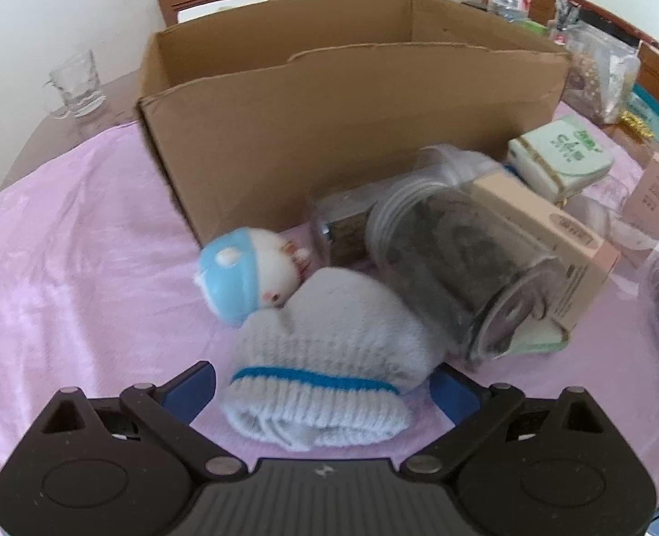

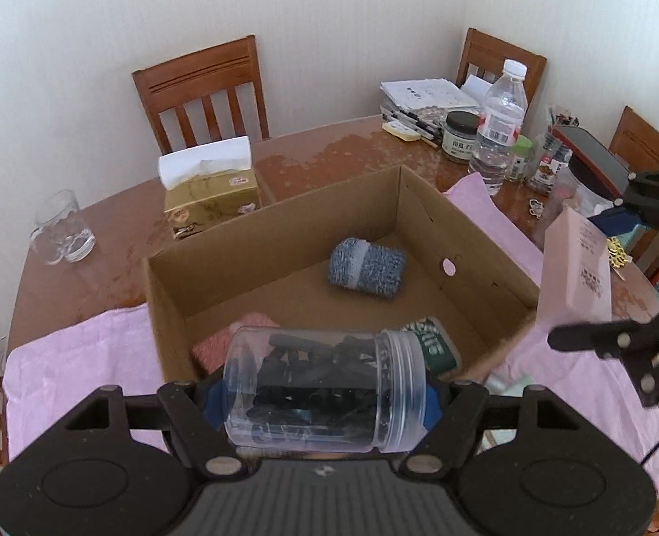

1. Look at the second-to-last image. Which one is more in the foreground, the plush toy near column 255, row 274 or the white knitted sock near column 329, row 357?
the white knitted sock
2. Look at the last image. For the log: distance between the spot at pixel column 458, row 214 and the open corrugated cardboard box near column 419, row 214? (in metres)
roughly 0.066 m
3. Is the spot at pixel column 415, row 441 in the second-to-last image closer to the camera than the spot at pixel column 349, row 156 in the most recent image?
yes
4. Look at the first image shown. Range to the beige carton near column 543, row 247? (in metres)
roughly 0.107 m
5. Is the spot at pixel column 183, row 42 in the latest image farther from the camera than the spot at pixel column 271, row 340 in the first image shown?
yes
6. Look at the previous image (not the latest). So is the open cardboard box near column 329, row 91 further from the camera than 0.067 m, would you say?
yes
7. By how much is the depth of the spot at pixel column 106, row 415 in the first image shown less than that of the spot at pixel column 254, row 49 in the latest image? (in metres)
0.798 m
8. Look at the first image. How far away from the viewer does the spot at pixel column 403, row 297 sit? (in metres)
roughly 0.127 m
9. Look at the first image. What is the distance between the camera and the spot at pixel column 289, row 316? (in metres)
roughly 0.125 m
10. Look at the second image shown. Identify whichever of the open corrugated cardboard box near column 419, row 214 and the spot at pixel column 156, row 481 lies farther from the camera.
the open corrugated cardboard box near column 419, row 214
